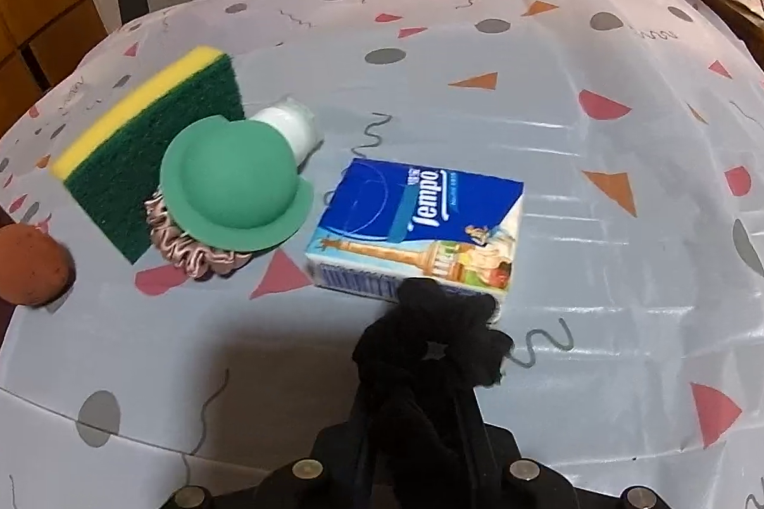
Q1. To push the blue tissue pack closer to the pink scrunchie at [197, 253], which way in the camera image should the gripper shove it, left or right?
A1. left

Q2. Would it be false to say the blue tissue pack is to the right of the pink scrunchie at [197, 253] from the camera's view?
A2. no

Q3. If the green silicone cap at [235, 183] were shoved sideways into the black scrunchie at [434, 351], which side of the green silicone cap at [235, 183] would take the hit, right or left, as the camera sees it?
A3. right

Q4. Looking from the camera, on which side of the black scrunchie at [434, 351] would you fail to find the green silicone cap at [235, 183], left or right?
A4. right

